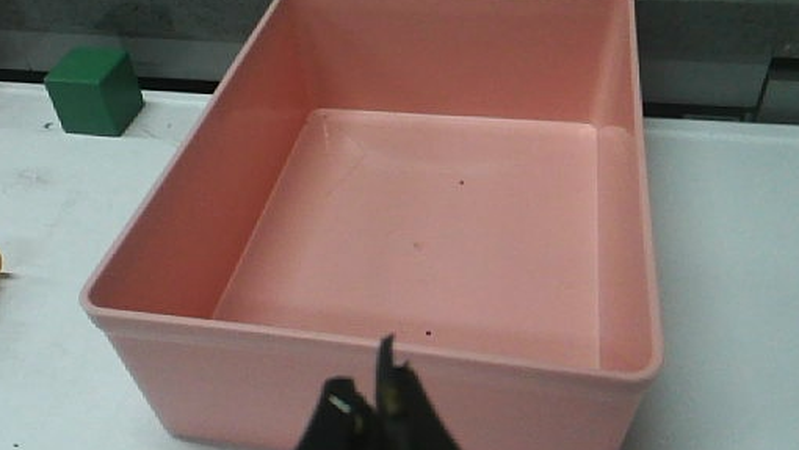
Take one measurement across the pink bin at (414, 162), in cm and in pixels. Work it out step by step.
Actual size ≈ 23.8 cm
Edges: (122, 233), (650, 243)
Apparent size = √((650 − 122)² + (243 − 233)²) = 528 px
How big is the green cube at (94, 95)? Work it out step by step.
Actual size ≈ 7.4 cm
Edges: (79, 47), (108, 135)
Apparent size = √((108 − 79)² + (135 − 47)²) = 93 px
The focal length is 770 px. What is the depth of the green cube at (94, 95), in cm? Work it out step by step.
Depth = focal length × actual size ÷ apparent size = 770 × 7.4 ÷ 93 = 61.3 cm
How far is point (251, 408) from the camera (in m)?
0.36
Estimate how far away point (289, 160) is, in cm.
56.2
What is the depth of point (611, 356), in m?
0.37
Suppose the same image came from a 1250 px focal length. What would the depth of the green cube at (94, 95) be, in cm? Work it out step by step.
Depth = focal length × actual size ÷ apparent size = 1250 × 7.4 ÷ 93 = 99.5 cm
